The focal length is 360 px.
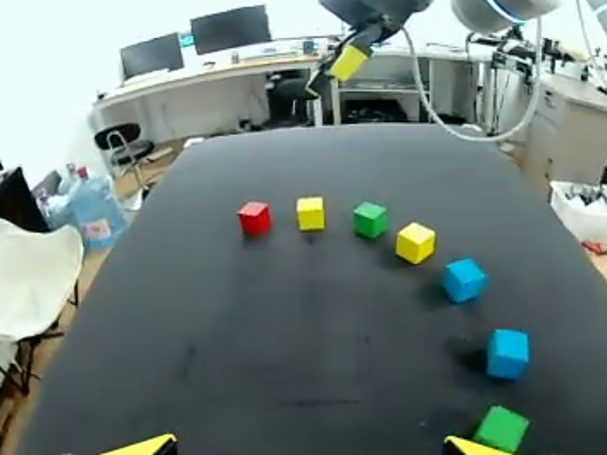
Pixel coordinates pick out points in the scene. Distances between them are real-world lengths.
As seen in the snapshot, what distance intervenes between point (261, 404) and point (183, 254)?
0.828 feet

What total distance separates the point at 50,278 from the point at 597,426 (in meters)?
1.533

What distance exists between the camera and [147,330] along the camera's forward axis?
354mm

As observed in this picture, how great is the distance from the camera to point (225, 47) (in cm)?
271.1

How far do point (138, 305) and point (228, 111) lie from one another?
3.030 metres

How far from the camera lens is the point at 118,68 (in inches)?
109.92

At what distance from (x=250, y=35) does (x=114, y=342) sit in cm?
288.8

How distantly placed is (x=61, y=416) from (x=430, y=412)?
35.0 cm

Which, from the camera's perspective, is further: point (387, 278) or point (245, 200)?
point (245, 200)

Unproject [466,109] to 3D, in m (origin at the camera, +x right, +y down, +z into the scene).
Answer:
(1.284, -1.018, 2.642)

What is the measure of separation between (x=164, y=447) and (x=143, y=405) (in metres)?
0.238

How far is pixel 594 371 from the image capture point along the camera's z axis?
0.814 ft

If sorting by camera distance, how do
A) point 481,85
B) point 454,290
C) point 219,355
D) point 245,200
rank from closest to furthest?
point 219,355 < point 454,290 < point 245,200 < point 481,85

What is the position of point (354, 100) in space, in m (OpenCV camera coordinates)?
(0.415, -1.088, 2.932)

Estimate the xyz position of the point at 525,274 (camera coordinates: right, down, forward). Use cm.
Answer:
(26.0, 4.3, 36.9)

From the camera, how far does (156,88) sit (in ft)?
7.788

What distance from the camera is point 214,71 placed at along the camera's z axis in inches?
91.33

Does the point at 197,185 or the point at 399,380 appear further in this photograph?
the point at 197,185

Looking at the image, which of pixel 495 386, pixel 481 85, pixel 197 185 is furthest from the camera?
pixel 481 85

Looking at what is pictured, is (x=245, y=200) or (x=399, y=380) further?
(x=245, y=200)

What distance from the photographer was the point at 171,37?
2.707m

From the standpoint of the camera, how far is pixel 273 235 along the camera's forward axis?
472mm

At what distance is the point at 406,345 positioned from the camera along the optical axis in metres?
0.307
